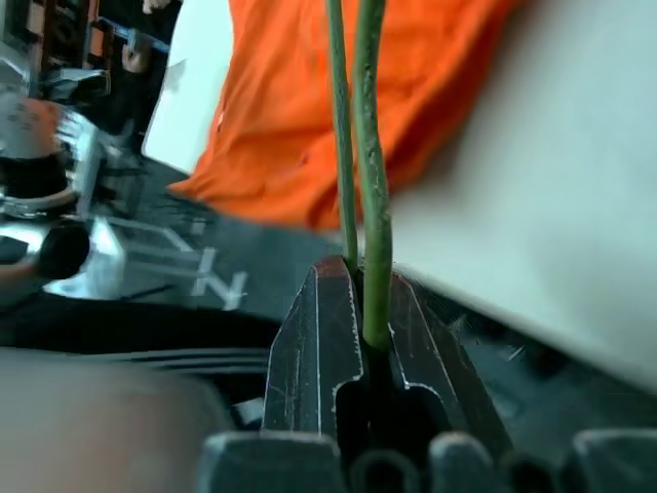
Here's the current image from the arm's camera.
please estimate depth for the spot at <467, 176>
Close to 7.7 in.
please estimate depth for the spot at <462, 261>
Close to 7.5 in.
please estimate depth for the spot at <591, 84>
Close to 6.3 in.
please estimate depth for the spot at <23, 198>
Close to 14.9 in.
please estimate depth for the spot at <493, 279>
Close to 7.1 in.
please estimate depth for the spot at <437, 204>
Close to 8.1 in.
